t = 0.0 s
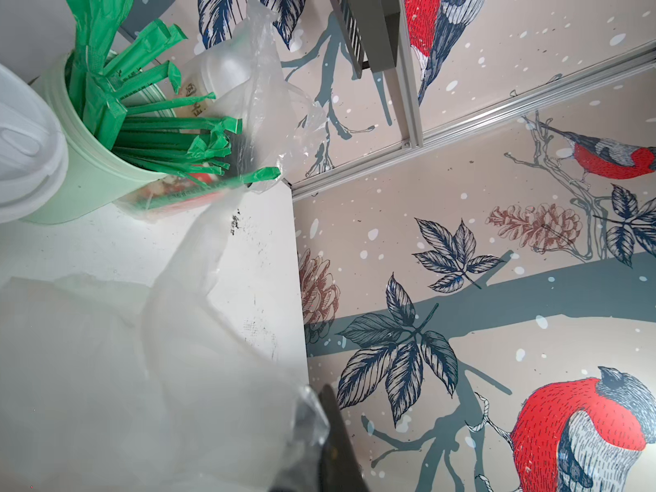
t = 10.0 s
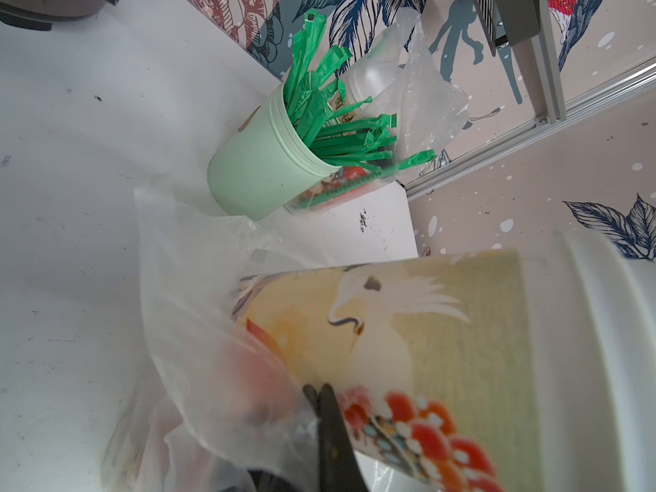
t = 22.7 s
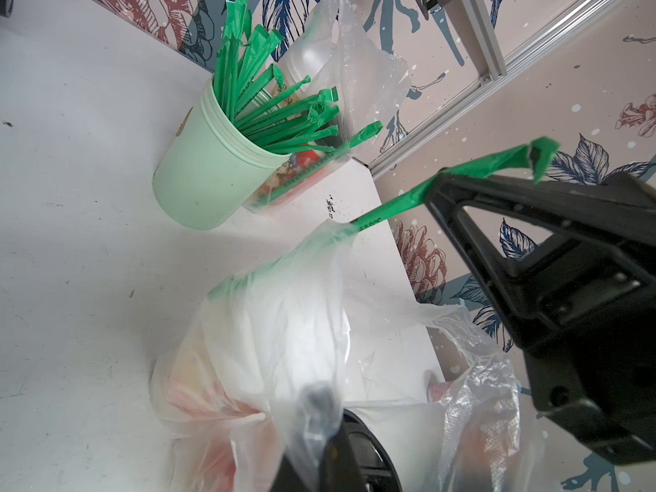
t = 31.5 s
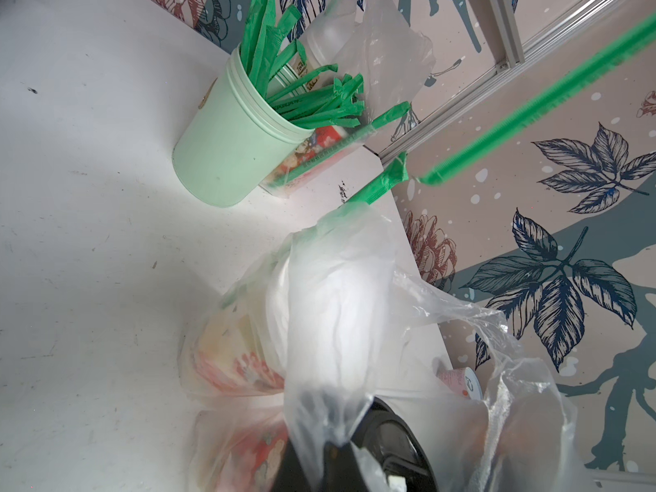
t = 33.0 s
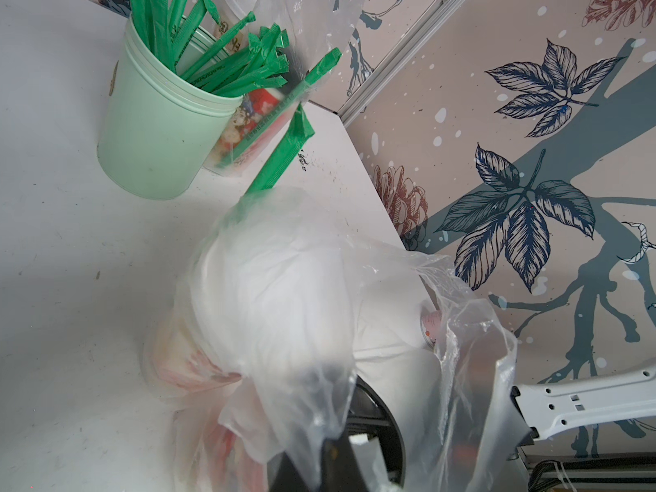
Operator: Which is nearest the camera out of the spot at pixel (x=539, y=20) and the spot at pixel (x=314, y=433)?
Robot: Pretty sure it's the spot at pixel (x=314, y=433).
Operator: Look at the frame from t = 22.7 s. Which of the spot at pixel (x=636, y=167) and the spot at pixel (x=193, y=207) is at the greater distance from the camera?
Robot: The spot at pixel (x=636, y=167) sits farther back.
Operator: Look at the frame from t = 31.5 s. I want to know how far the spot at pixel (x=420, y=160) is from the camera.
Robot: The depth is 89.2 cm.
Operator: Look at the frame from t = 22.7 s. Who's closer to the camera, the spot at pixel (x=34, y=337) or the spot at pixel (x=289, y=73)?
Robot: That would be the spot at pixel (x=34, y=337).
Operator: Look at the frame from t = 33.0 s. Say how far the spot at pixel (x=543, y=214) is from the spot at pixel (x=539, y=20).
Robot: Best guess: 38.0 cm.
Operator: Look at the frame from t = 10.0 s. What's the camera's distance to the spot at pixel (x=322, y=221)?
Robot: About 52.9 cm from the camera.
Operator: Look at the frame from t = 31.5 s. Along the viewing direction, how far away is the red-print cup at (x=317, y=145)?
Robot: 37.5 cm.
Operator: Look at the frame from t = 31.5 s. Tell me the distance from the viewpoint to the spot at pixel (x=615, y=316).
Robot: The camera is 55.9 cm from the spot at pixel (x=615, y=316).
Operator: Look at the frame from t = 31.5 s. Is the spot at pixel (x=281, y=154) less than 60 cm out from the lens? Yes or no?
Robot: Yes.
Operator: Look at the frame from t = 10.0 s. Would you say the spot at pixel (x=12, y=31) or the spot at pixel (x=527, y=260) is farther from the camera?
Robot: The spot at pixel (x=12, y=31).
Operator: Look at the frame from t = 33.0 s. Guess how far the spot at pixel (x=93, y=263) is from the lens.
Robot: The camera is 25.5 cm from the spot at pixel (x=93, y=263).
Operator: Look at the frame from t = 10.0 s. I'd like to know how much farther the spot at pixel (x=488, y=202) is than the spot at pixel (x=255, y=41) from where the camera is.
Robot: Looks like 26.8 cm.
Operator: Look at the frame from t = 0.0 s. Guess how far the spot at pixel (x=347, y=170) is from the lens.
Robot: It's roughly 89.4 cm from the lens.
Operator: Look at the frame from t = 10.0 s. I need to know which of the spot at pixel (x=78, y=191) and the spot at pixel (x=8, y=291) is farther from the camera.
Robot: The spot at pixel (x=78, y=191) is further away.
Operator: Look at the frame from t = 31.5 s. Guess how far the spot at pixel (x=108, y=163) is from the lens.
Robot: Approximately 27.5 cm.
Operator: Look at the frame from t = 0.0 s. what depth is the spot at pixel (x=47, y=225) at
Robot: 28.0 cm, roughly.
